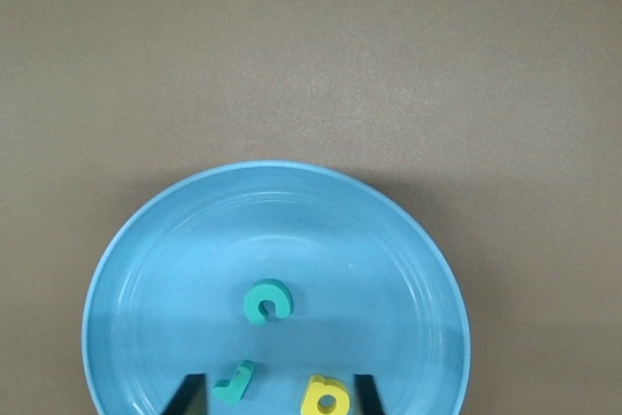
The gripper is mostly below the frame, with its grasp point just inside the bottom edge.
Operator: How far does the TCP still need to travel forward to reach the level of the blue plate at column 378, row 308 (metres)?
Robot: Approximately 0.077 metres
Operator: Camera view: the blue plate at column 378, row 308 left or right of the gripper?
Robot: Right
